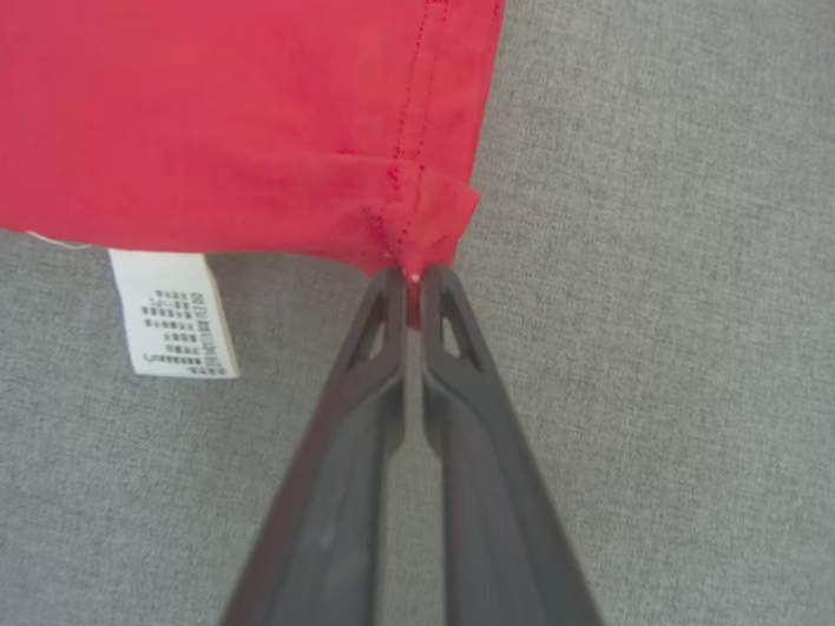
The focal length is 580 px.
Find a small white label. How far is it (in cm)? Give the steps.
Location: (169, 292)
Edge pixels: (161, 252), (186, 377)
Apparent size = √((186 - 161)² + (377 - 252)²) = 127 px
True size ≈ 2.9 cm
Distance from the camera = focal length · true size / apparent size = 580 · 2.9 / 127 = 13.2 cm
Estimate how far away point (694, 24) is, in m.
0.18
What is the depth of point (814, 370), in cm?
17.4
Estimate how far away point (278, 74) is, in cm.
15.5
